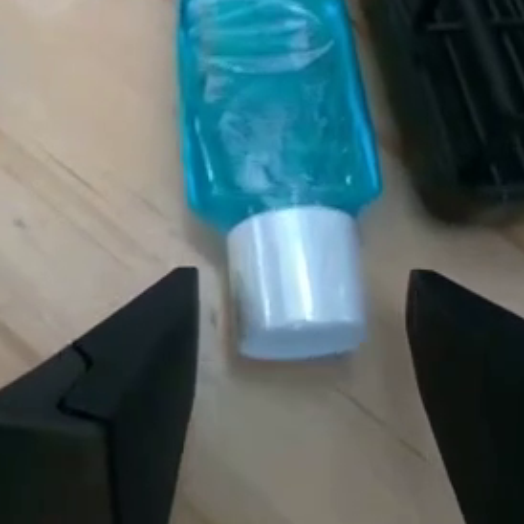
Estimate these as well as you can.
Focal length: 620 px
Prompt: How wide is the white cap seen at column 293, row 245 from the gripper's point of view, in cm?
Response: 2.1

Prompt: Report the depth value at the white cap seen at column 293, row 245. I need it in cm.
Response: 10.1

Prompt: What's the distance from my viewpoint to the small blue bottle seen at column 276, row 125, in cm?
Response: 11.4

